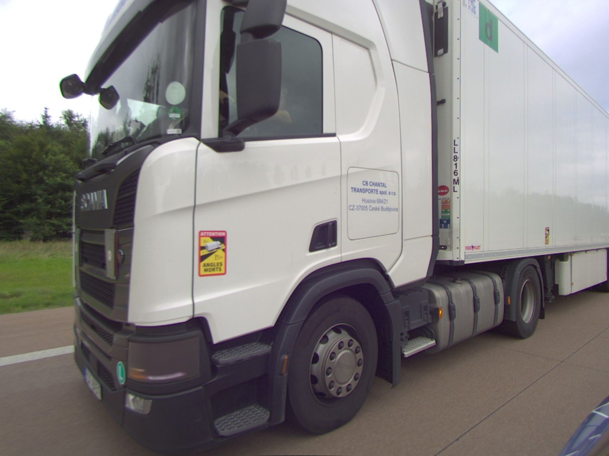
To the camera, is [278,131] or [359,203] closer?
[278,131]

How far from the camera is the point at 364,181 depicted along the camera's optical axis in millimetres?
2969

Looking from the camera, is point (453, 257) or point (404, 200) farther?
point (453, 257)

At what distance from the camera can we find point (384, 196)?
10.2ft

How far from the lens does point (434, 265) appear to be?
4.80 m

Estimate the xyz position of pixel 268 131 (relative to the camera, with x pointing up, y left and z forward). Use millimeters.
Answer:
(631, 240, 2553)

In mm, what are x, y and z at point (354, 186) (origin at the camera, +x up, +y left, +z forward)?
(312, -385, 2894)

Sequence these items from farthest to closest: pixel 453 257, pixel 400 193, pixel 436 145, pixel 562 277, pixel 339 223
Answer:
pixel 562 277, pixel 453 257, pixel 436 145, pixel 400 193, pixel 339 223

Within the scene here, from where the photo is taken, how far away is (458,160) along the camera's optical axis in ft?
13.5

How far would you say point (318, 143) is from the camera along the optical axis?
8.67 feet

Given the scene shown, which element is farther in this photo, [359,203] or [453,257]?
[453,257]

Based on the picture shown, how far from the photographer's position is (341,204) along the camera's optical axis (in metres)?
2.82

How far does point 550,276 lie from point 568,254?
1.72 ft

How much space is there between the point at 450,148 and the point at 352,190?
1.52 metres

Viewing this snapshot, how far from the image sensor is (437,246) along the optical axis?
11.9 feet

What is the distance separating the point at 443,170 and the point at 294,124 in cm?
185

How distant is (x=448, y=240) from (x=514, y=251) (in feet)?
5.55

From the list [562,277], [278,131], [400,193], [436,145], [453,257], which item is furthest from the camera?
[562,277]

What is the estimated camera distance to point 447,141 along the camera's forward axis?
3748 mm

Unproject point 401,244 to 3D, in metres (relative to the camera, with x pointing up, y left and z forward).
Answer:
(-0.13, -0.83, 3.23)

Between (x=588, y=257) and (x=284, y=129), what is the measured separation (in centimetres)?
743

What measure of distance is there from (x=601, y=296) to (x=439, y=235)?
6960mm

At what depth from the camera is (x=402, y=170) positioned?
10.7 ft
